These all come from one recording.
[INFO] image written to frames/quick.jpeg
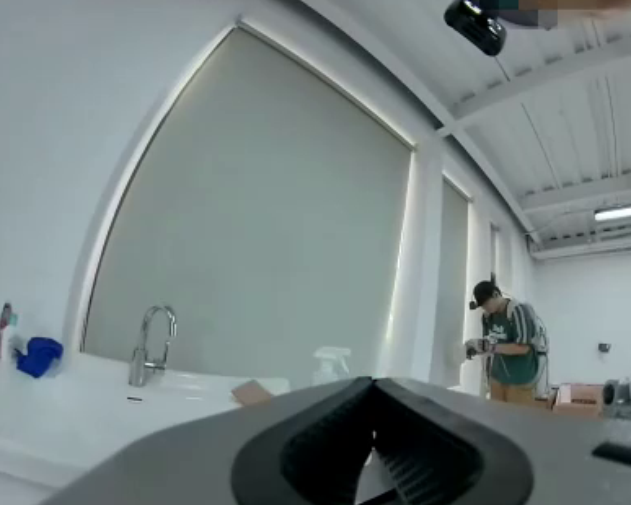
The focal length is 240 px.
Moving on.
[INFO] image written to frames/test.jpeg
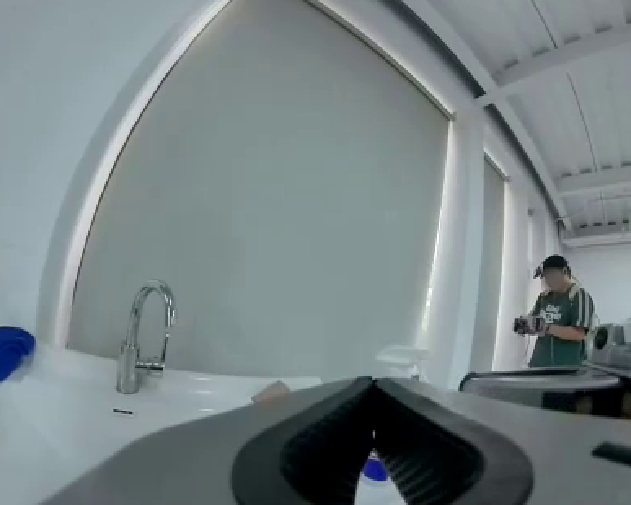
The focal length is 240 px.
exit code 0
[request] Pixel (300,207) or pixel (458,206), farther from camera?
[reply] pixel (458,206)
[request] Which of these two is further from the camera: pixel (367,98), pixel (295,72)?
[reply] pixel (367,98)
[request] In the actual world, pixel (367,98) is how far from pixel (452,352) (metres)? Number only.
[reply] 1.49
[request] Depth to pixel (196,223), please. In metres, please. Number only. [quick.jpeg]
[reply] 1.03
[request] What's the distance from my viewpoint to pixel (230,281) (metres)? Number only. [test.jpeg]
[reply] 0.84
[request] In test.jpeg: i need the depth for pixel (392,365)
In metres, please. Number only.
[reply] 0.37
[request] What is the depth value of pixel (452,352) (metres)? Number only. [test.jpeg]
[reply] 1.16
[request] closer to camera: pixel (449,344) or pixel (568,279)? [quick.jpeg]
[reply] pixel (449,344)
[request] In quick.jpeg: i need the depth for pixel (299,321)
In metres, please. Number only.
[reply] 1.22
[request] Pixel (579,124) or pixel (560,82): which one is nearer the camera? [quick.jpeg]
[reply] pixel (560,82)
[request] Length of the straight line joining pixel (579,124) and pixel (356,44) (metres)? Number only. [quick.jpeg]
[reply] 2.14
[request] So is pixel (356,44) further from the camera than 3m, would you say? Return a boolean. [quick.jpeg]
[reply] false
